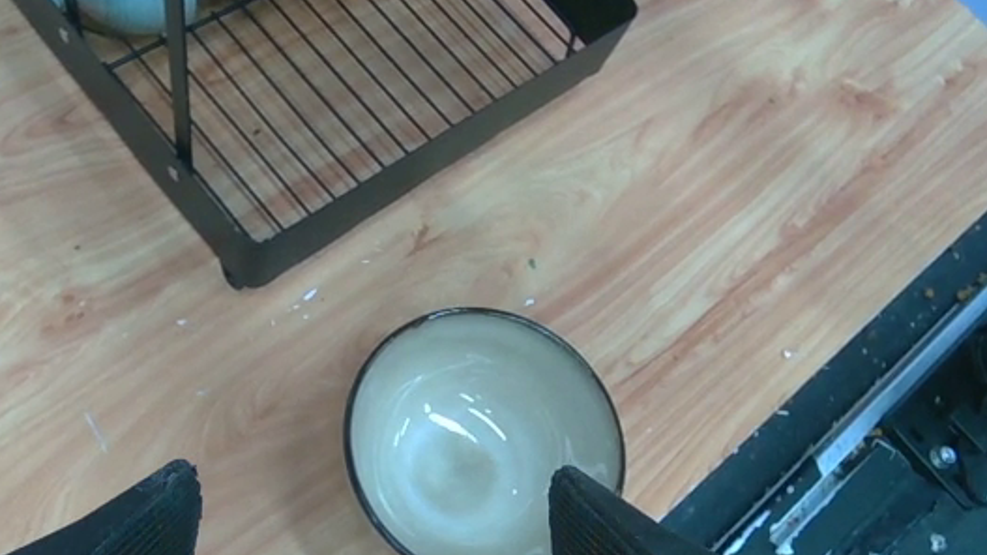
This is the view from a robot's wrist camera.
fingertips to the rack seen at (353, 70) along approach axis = 38.2 centimetres
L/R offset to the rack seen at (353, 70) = Left by 2.1 centimetres
